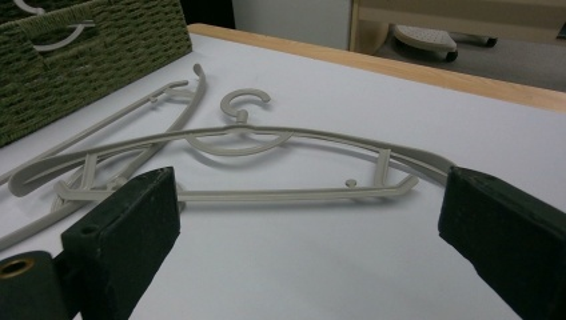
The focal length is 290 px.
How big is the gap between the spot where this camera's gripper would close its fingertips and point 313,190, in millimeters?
152

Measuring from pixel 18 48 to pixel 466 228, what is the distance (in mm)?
474

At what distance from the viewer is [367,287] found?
20.4 centimetres

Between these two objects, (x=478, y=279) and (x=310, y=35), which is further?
(x=310, y=35)

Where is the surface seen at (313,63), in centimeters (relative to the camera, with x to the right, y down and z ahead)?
(4.9, -15.5, 46.7)

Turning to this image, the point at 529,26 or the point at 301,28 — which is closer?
the point at 529,26

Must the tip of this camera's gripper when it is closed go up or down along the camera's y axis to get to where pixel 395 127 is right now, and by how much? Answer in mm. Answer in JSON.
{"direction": "up", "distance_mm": 44}

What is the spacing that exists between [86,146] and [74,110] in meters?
0.098

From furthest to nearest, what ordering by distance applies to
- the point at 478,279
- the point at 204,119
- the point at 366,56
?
the point at 366,56 > the point at 204,119 > the point at 478,279

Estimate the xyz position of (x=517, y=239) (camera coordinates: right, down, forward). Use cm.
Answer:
(5.4, 1.8, 6.7)

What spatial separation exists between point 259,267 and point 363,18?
147.9cm

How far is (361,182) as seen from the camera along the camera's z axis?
0.277m

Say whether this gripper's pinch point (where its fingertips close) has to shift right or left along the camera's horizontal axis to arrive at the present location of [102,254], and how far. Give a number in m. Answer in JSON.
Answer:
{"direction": "left", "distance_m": 0.045}

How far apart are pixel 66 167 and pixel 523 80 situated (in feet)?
6.187

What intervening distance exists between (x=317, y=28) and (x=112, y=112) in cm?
135.3

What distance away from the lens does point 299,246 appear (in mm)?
232

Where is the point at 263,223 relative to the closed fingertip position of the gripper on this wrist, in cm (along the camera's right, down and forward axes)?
(-2.5, 4.8, 13.8)

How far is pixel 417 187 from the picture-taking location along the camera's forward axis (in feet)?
0.874

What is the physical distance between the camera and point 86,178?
282 millimetres

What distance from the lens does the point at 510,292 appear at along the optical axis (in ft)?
0.228

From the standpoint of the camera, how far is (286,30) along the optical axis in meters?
1.625

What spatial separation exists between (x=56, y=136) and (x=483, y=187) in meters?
0.452

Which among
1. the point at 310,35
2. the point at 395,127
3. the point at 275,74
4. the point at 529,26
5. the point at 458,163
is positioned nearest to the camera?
the point at 458,163

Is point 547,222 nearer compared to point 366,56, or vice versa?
point 547,222

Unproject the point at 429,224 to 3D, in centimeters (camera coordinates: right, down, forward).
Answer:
(12.0, 5.3, 23.7)

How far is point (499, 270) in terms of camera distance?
72 mm

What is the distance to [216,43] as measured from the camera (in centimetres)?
56.1
